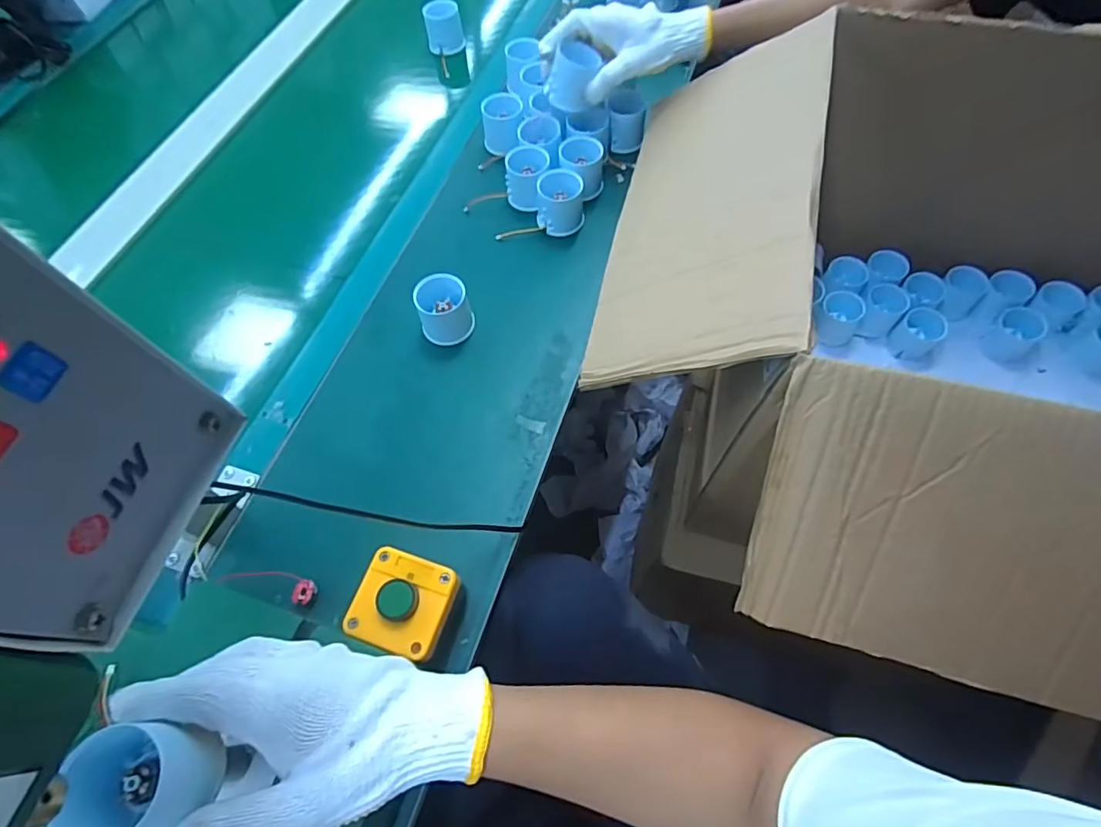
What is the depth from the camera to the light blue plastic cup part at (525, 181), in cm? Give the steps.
Edge pixels: (527, 144), (527, 212)
True span parallel to the image plane ~ 8.1 cm
Apparent span = 212 - 144 = 68 px
Focal length ~ 550 px
Distance from the camera = focal length * true span / apparent span = 550 * 8.1 / 68 = 65.5 cm
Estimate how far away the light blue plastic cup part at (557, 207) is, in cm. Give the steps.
Edge pixels: (560, 168), (560, 238)
True span parallel to the image plane ~ 8.0 cm
Apparent span = 238 - 168 = 70 px
Distance from the camera = focal length * true span / apparent span = 550 * 8.0 / 70 = 62.9 cm
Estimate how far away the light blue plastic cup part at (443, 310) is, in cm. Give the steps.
Edge pixels: (432, 274), (454, 346)
True span parallel to the image plane ~ 7.7 cm
Apparent span = sqrt((454 - 432)**2 + (346 - 274)**2) = 75 px
Distance from the camera = focal length * true span / apparent span = 550 * 7.7 / 75 = 56.5 cm
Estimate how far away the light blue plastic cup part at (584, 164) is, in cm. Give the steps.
Edge pixels: (585, 135), (586, 202)
True span parallel to the image plane ~ 7.8 cm
Apparent span = sqrt((586 - 585)**2 + (202 - 135)**2) = 67 px
Distance from the camera = focal length * true span / apparent span = 550 * 7.8 / 67 = 64.0 cm
